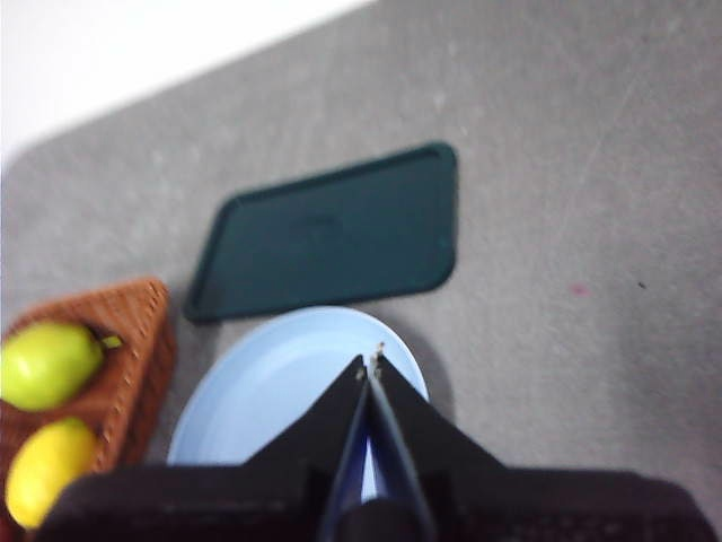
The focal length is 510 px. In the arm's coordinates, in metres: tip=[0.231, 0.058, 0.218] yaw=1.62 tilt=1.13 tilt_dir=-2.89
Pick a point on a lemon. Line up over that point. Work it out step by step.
Lemon: pixel (45, 468)
Going straight down, the gripper lands: below the picture
Gap right in the picture ≈ -0.328 m
Gap up in the picture ≈ 0.078 m
Picture right, in the arm's axes = (cos(yaw), sin(yaw)) = (cos(1.62), sin(1.62)) = (-0.049, 0.999)
Picture up, in the arm's axes = (-sin(yaw), cos(yaw)) = (-0.999, -0.049)
Move = gap right * picture right + gap up * picture up = -0.328 * (-0.049, 0.999) + 0.078 * (-0.999, -0.049) = (-0.062, -0.331) m
New position = tip + move = (0.231, 0.058) + (-0.062, -0.331) = (0.169, -0.273) m
Length of the move = sqrt((-0.062)^2 + (-0.331)^2) = 0.337 m
Already lined up (within 0.02 m)? 0.337 >= 0.02, so no
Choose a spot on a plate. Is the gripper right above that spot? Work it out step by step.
Plate: pixel (272, 390)
Going straight down, the gripper lands: below the picture
Gap right in the picture ≈ -0.171 m
Gap up in the picture ≈ 0.136 m
Picture right, in the arm's axes = (cos(yaw), sin(yaw)) = (cos(1.62), sin(1.62)) = (-0.049, 0.999)
Picture up, in the arm's axes = (-sin(yaw), cos(yaw)) = (-0.999, -0.049)
Move = gap right * picture right + gap up * picture up = -0.171 * (-0.049, 0.999) + 0.136 * (-0.999, -0.049) = (-0.127, -0.177) m
New position = tip + move = (0.231, 0.058) + (-0.127, -0.177) = (0.104, -0.119) m
Length of the move = sqrt((-0.127)^2 + (-0.177)^2) = 0.218 m
Lined up (within 0.02 m)? 0.218 >= 0.02, so no
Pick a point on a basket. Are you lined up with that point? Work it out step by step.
Basket: pixel (130, 322)
Going straight down, the gripper lands: below the picture
Gap right in the picture ≈ -0.316 m
Gap up in the picture ≈ 0.218 m
Picture right, in the arm's axes = (cos(yaw), sin(yaw)) = (cos(1.62), sin(1.62)) = (-0.049, 0.999)
Picture up, in the arm's axes = (-sin(yaw), cos(yaw)) = (-0.999, -0.049)
Move = gap right * picture right + gap up * picture up = -0.316 * (-0.049, 0.999) + 0.218 * (-0.999, -0.049) = (-0.202, -0.326) m
New position = tip + move = (0.231, 0.058) + (-0.202, -0.326) = (0.029, -0.268) m
Length of the move = sqrt((-0.202)^2 + (-0.326)^2) = 0.384 m
Lined up (within 0.02 m)? 0.384 >= 0.02, so no
